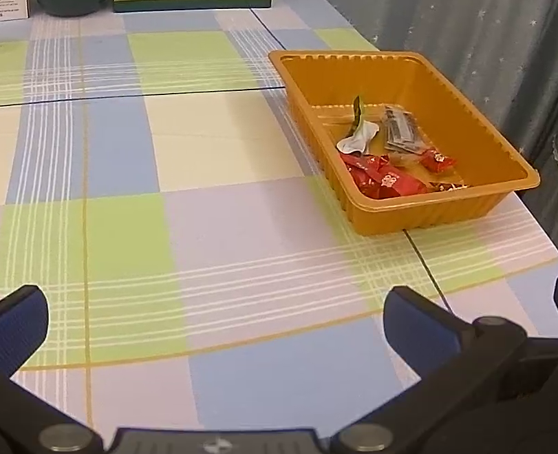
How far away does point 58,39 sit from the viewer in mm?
667

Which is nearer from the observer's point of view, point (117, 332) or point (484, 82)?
point (117, 332)

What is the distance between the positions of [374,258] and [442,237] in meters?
0.083

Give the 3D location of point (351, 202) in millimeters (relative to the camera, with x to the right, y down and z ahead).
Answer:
(59, -20, 417)

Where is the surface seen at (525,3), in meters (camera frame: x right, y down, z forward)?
(0.681, -0.567, 1.175)

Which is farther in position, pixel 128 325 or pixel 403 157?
pixel 403 157

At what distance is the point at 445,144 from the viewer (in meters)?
0.590

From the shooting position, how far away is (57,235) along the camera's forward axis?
0.418 meters

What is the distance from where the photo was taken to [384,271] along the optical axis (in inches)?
17.79

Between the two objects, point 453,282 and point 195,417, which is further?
point 453,282

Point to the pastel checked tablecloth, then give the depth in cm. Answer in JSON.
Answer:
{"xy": [91, 169], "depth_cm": 48.4}

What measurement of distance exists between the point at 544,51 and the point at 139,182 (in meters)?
1.411

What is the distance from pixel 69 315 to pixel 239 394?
14.1cm

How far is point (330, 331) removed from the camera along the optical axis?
0.399m

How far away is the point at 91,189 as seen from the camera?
465 millimetres

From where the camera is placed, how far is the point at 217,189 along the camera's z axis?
1.629 feet

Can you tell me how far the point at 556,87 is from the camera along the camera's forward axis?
55.88 inches

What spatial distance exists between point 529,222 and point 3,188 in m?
0.550
